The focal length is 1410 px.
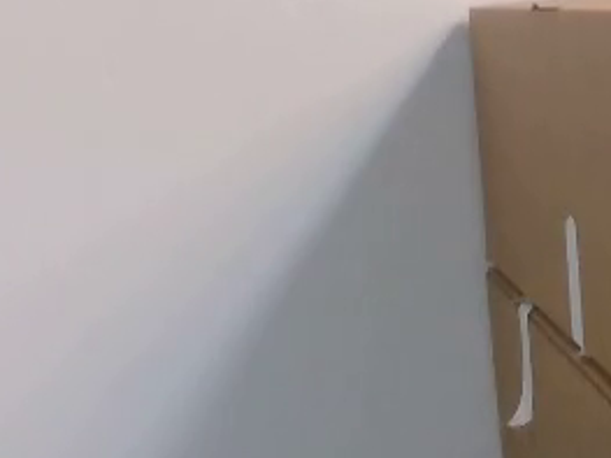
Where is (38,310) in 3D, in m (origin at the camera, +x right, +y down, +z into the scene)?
(-0.144, 0.044, 0.765)

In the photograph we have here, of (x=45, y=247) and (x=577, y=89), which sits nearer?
(x=577, y=89)

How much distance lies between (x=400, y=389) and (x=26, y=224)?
0.223 meters

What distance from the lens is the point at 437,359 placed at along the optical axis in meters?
0.781

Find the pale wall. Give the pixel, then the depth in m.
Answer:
(10, 73), 0.734 m

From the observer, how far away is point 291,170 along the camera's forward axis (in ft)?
2.469

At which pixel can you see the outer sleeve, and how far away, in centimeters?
[591,215], 54.6 centimeters

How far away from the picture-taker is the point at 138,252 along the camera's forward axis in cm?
76.1

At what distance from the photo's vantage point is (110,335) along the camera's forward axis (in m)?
0.771

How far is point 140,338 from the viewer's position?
77.2 cm

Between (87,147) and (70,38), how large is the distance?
5.8 cm

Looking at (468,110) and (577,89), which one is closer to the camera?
(577,89)

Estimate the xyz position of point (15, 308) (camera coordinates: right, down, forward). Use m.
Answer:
(-0.157, 0.043, 0.764)

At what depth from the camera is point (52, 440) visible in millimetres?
780

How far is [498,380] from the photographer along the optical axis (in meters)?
0.765

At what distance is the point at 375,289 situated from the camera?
0.770 meters

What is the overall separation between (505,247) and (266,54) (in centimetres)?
16.0

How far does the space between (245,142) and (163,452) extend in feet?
0.588
